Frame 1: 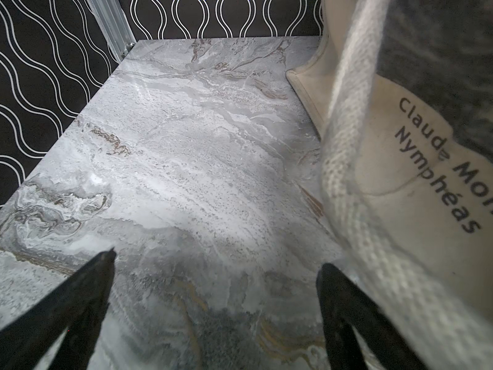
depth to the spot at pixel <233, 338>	129 millimeters.
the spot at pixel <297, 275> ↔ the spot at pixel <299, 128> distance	150 millimeters.
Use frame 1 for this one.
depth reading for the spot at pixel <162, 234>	170 millimeters.
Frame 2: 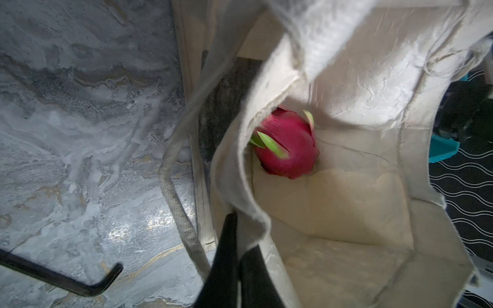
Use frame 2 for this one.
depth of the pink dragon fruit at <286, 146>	219 millimeters.
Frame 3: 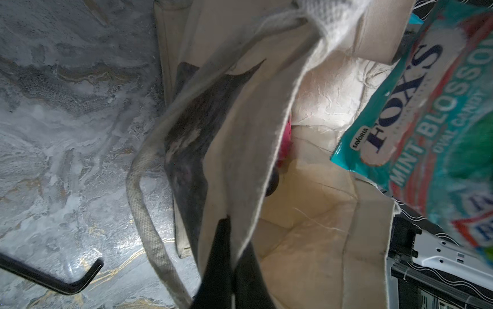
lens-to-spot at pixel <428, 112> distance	118 millimeters.
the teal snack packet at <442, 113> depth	110 millimeters.
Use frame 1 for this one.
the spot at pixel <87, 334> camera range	73 millimeters.
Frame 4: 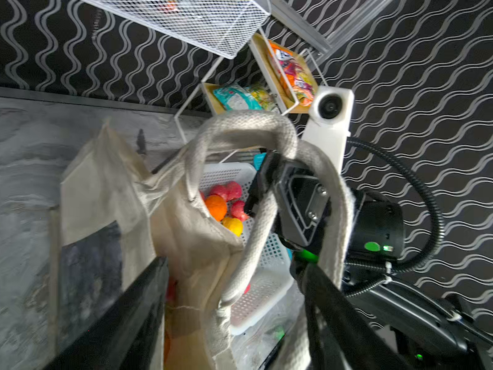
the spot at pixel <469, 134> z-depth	540 millimeters.
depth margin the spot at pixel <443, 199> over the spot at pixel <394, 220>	352 millimeters.
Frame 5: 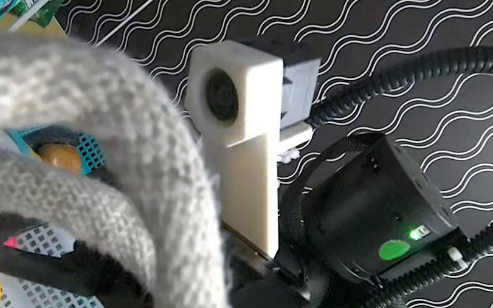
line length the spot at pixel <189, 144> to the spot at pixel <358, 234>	171 millimeters.
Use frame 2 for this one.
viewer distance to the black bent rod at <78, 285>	212 millimeters.
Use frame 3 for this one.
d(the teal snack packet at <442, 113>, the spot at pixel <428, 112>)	8 millimeters.
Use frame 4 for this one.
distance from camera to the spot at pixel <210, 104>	529 millimeters.
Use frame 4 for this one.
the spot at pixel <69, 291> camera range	354 millimeters.
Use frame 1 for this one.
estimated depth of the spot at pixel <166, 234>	170 millimeters.
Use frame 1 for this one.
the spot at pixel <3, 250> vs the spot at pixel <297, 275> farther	The spot at pixel <3, 250>.
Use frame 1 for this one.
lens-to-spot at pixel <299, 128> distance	239 millimeters.
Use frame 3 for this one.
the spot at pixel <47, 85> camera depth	207 millimeters.
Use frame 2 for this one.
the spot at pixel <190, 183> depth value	261 millimeters.
